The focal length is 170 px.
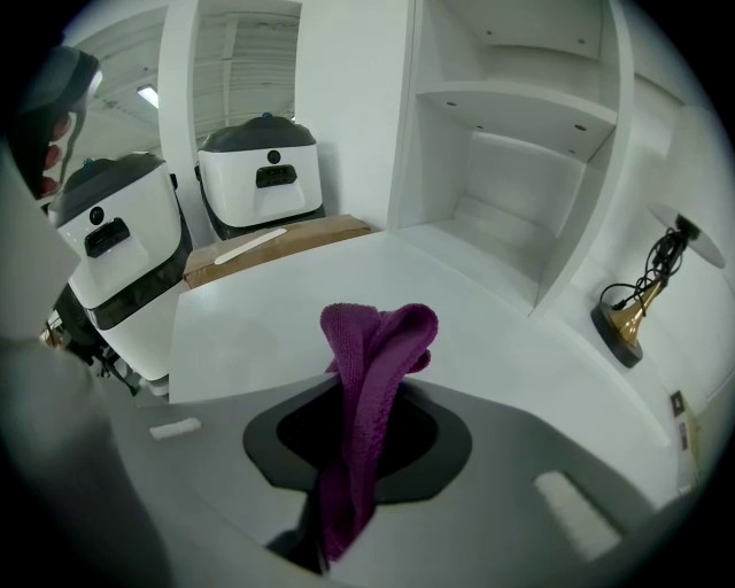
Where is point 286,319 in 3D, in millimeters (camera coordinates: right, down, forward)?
(-76, 30, 158)

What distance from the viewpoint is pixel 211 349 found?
122 mm

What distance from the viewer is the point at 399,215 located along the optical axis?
29.7 centimetres

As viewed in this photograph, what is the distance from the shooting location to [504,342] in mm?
149

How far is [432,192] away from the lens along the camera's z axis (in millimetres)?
314

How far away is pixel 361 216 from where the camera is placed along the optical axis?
78.3 centimetres

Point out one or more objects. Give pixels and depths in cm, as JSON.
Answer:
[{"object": "purple cloth", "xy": [373, 345], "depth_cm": 9.7}]

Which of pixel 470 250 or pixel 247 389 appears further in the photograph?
pixel 470 250

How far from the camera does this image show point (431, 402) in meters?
0.067

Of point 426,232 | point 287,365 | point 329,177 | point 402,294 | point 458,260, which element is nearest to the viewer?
point 287,365

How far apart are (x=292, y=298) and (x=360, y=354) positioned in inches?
4.71

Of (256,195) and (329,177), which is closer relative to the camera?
(256,195)

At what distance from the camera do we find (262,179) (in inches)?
21.07

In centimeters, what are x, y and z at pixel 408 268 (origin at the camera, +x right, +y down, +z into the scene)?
(6.0, -2.9, 23.8)

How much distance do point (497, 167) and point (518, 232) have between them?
160 mm

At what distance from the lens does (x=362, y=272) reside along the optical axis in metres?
0.223

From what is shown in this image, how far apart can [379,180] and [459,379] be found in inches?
27.39

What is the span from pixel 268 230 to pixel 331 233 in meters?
0.216
